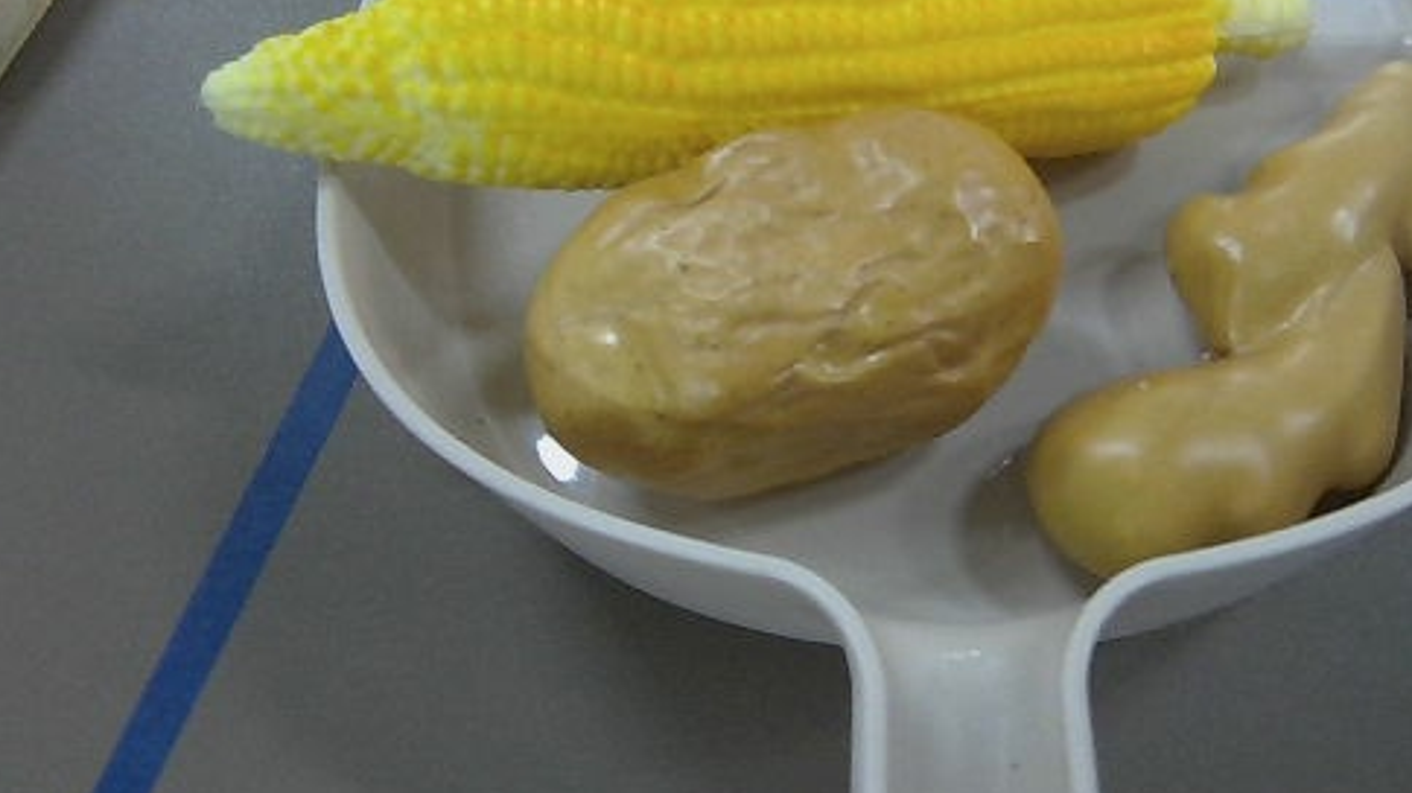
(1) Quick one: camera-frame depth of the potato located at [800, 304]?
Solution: 204 mm.
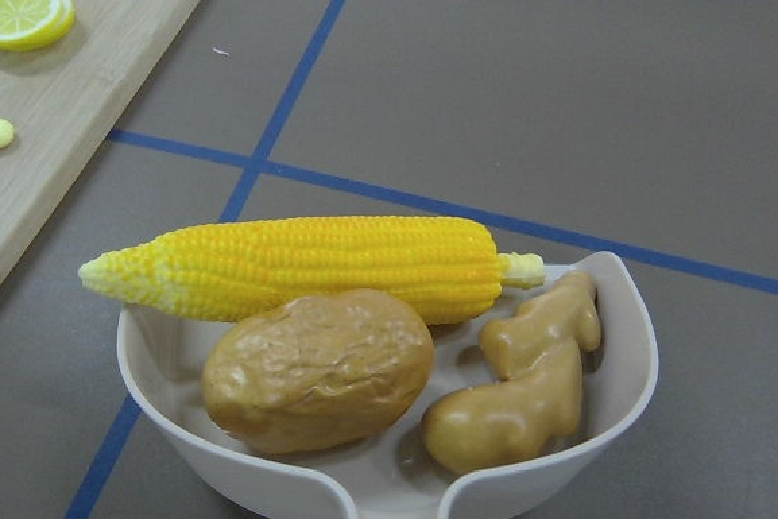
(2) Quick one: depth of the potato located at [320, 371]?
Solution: 216 mm.
